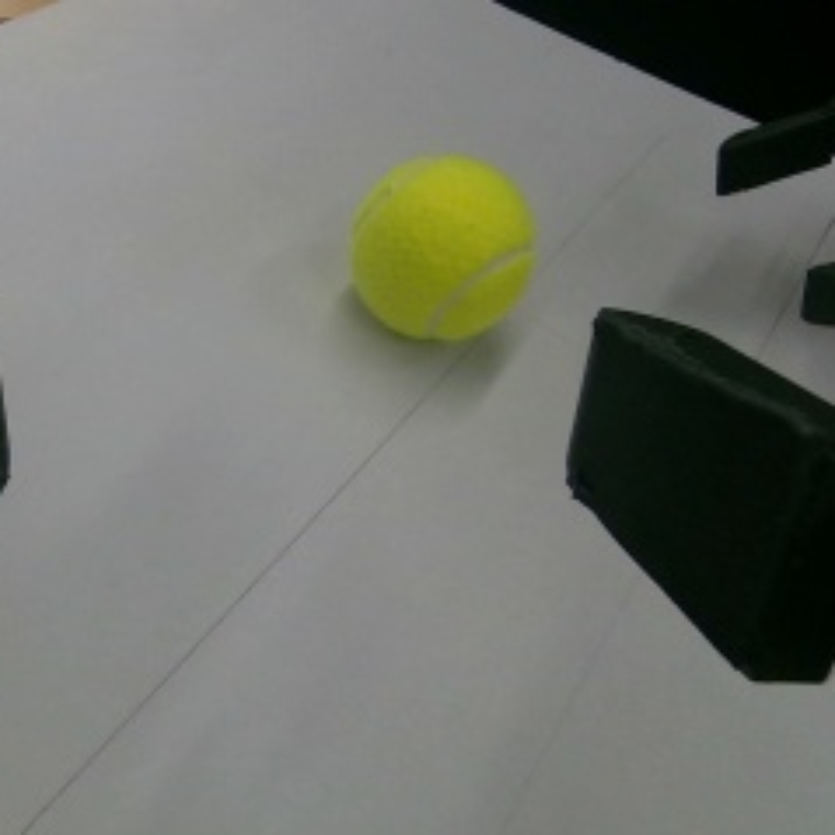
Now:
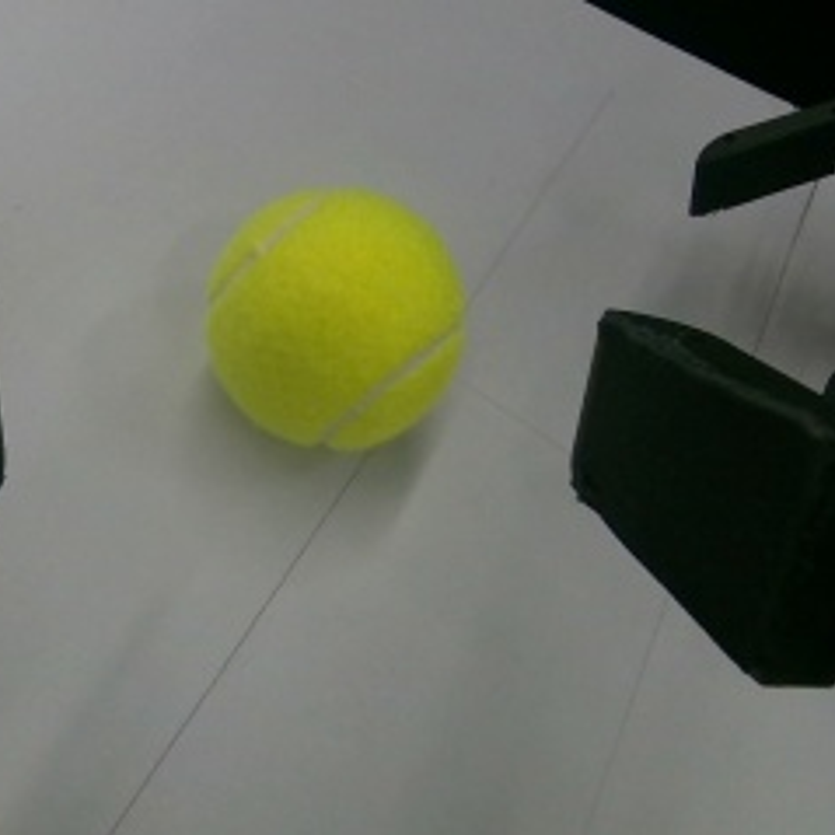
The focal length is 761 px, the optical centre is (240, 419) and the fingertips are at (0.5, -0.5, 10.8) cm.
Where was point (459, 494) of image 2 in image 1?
[529, 390]
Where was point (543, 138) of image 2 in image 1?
[605, 162]
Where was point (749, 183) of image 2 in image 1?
[762, 169]
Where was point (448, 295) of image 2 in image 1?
[524, 221]
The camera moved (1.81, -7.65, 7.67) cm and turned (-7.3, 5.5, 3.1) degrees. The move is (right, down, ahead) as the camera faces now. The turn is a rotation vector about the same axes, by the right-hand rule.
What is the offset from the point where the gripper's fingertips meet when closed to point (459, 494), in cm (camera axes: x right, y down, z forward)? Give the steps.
Same point in image 1: (529, 390)
Lens distortion: small
Without the rotation = (529, 390) rotated by (7.3, -5.5, -3.1) degrees = (447, 281)
Disparity in y = 281 - 494 = -213 px
Pixels from centre = 281 - 419 = -138 px
Depth = (focal length × move down - pixels from centre × move ahead) / disparity = (761 × (-7.65) - (-138) × 7.67) / (-213) = (-5821.65 - (-1058.46)) / (-213) = -4763.19 / (-213) = 22.4 cm
Right of the camera = (x - centre x) × depth / focal length = (459 - 240) × 22.4 / 761 = 6.4 cm
Down from the camera = (y - centre y) × depth / focal length = (494 - 419) × 22.4 / 761 = 2.2 cm
Offset = (right, down, depth) - fingertips = (6.4, 2.2, 22.4) - (0.5, -0.5, 10.8) = (5.9, 2.7, 11.6) cm
Between the fingers? no
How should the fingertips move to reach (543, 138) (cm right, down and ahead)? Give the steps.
Same point in image 1: (605, 162)
Lens distortion: small
Without the rotation = (605, 162) rotated by (7.3, -5.5, -3.1) degrees = (519, 43)
Disparity in y = 43 - 138 = -95 px
Pixels from centre = 43 - 419 = -376 px
Depth = (focal length × move down - pixels from centre × move ahead) / disparity = (761 × (-7.65) - (-376) × 7.67) / (-95) = (-5821.65 - (-2883.92)) / (-95) = -2937.73 / (-95) = 30.9 cm
Right of the camera = (x - centre x) × depth / focal length = (543 - 240) × 30.9 / 761 = 12.3 cm
Down from the camera = (y - centre y) × depth / focal length = (138 - 419) × 30.9 / 761 = -11.4 cm
Offset = (right, down, depth) - fingertips = (12.3, -11.4, 30.9) - (0.5, -0.5, 10.8) = (11.8, -10.9, 20.1) cm
Between the fingers? no
